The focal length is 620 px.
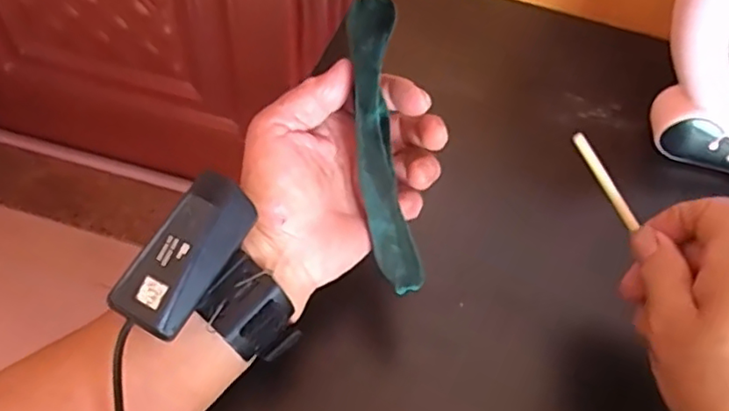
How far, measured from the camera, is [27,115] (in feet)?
4.434

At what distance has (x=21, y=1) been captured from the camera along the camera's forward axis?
1013mm

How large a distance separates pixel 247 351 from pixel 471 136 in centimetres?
44.2

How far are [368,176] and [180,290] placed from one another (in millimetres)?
109

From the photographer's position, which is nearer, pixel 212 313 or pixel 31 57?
pixel 212 313

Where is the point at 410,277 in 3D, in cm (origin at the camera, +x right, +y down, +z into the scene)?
(2.4, 3.7, 32.3)

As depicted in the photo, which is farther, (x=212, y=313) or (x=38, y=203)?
(x=38, y=203)

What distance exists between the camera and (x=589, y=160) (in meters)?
0.334

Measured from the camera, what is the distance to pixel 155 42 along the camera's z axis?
3.372 feet

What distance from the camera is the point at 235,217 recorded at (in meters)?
0.274

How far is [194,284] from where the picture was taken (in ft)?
0.867

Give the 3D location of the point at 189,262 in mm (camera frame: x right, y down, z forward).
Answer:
(-74, 24, 261)

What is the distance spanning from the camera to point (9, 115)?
4.464 feet

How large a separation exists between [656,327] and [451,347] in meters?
0.351

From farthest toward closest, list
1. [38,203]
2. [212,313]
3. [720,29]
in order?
[38,203], [720,29], [212,313]

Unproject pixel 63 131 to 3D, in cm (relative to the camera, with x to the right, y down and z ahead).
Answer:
(-67.0, -16.5, 137.7)

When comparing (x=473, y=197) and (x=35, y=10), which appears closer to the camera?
(x=473, y=197)

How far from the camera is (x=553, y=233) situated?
2.135ft

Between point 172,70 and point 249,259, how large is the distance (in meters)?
0.880

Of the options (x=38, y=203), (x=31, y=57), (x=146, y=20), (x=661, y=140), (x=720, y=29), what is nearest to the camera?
(x=720, y=29)

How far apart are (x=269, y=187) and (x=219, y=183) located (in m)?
0.041

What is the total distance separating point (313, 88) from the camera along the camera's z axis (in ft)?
1.029

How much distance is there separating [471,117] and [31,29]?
0.840 metres
